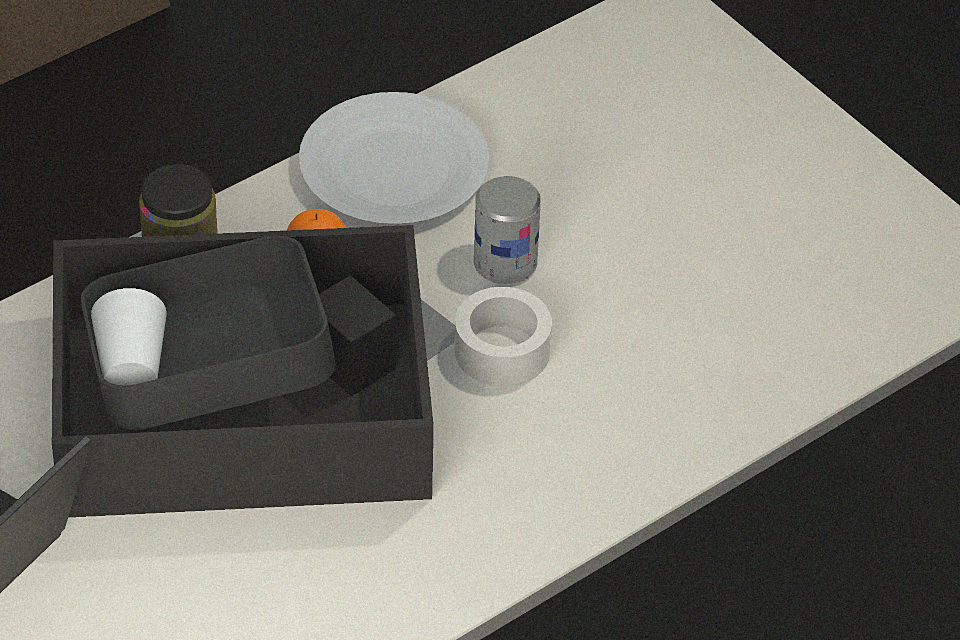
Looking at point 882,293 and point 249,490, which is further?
point 882,293

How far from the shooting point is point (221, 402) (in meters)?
3.34

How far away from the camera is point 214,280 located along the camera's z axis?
3.50 metres

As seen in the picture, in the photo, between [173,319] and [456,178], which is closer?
[173,319]

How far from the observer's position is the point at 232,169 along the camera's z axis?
16.213 feet

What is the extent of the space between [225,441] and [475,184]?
1.841 ft

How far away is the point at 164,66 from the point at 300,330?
5.730 ft

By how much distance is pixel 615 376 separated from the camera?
3543mm

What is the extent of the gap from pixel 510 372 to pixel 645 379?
15.5 cm

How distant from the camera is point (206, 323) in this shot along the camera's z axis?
11.378ft

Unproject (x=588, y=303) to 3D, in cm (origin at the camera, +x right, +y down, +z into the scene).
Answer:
(12.4, -1.9, 362.0)

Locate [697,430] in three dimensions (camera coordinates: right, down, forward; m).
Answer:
(0.241, 0.122, 3.491)

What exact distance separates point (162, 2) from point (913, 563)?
1.61m

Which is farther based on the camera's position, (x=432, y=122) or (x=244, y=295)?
(x=432, y=122)

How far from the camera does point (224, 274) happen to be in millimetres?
3502

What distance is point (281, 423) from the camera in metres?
3.48

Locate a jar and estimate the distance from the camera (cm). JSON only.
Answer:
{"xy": [177, 202], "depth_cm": 356.7}

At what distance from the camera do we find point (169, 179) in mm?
3592
